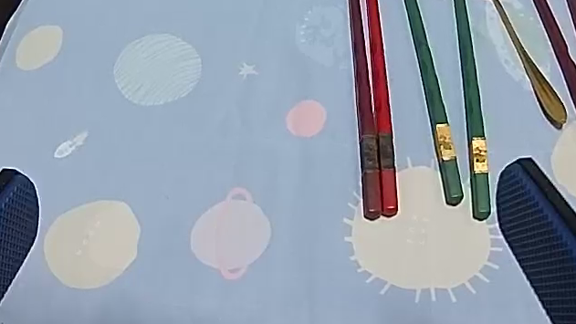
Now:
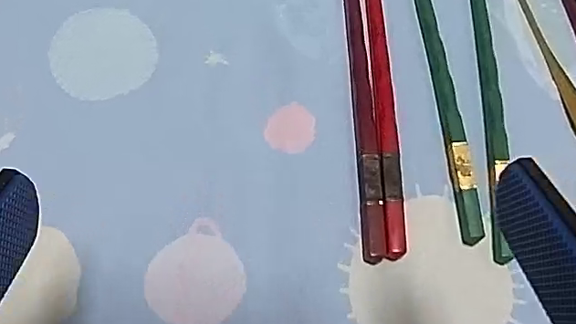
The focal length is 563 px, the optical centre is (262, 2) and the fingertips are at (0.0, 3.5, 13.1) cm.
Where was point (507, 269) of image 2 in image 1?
[485, 224]
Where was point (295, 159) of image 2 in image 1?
[310, 141]
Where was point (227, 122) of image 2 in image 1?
[256, 116]
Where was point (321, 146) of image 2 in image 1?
[331, 131]
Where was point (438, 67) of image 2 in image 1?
[426, 68]
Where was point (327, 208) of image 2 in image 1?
[334, 177]
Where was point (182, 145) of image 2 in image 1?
[220, 134]
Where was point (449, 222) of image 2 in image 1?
[435, 186]
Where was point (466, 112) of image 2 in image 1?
[449, 102]
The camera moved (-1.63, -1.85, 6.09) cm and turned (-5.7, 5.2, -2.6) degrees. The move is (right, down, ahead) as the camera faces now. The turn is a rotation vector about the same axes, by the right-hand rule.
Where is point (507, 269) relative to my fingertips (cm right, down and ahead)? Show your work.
Same point in image 1: (485, 224)
Lens distortion: too large to triangulate
Estimated depth ≈ 17.1 cm
Right of the camera ≈ 8.7 cm
Down from the camera ≈ 9.5 cm
Offset = (right, down, depth) − fingertips = (8.7, 9.5, 17.1) − (0.0, 3.5, 13.1) = (8.7, 6.0, 4.0) cm
If I closed now, would that point be between the fingertips? no
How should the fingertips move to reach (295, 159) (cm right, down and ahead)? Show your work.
Same point in image 1: (310, 141)
Lens distortion: small
With the camera's turn undone = (310, 141) rotated by (5.7, -5.2, 2.6) degrees = (253, 83)
Disparity in y = 83 − 159 = -76 px
Pixels from centre = 83 − 2 = 81 px
Depth = (focal length × move down − pixels from centre × move ahead) ÷ disparity = (563 × (-1.85) − 81 × 6.09) ÷ (-76) = (-1041.55 − 493.29) ÷ (-76) = -1534.84 ÷ (-76) = 20.2 cm
Right of the camera = (x − centre x) × depth ÷ focal length = (295 − 262) × 20.2 ÷ 563 = 1.2 cm
Down from the camera = (y − centre y) × depth ÷ focal length = (159 − 2) × 20.2 ÷ 563 = 5.6 cm
Offset = (right, down, depth) − fingertips = (1.2, 5.6, 20.2) − (0.0, 3.5, 13.1) = (1.2, 2.1, 7.1) cm
If I closed now, would that point be between the fingertips? no
